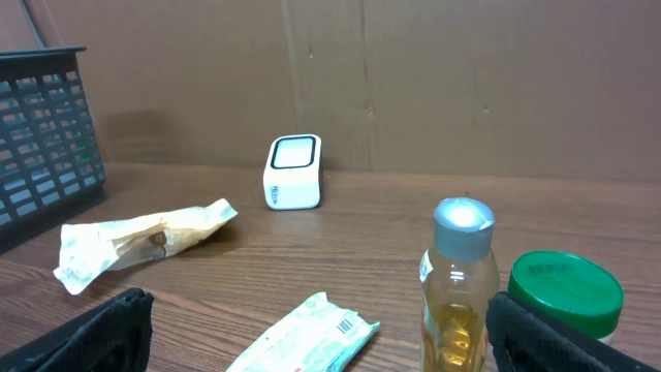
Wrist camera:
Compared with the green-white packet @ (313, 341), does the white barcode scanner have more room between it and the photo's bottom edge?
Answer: yes
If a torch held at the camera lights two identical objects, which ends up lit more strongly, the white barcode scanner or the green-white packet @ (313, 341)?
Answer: the green-white packet
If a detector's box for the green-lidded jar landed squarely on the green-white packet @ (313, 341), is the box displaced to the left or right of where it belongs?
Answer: left
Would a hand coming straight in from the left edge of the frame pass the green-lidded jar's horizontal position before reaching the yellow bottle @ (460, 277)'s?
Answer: no
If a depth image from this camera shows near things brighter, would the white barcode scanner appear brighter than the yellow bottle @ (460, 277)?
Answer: no
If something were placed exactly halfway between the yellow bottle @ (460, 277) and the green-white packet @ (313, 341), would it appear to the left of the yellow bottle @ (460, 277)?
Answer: yes
